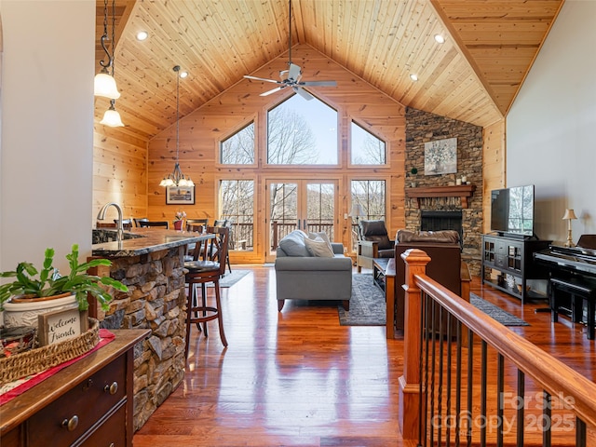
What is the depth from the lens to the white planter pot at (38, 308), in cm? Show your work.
Edge pixels: (2, 314), (77, 306)
Physical size across the view ≈ 22.0 cm
Size in pixels = √((77 − 2)² + (314 − 306)²) = 75 px
Focal length ≈ 330 px
Distance = focal length × physical size / size in pixels = 330 × 22.0 / 75 = 96.8 cm
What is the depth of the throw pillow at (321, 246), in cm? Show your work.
Edge pixels: (305, 238), (334, 256)
Physical size across the view ≈ 43.0 cm
Size in pixels = √((334 − 305)² + (256 − 238)²) = 34 px
Distance = focal length × physical size / size in pixels = 330 × 43.0 / 34 = 417.4 cm
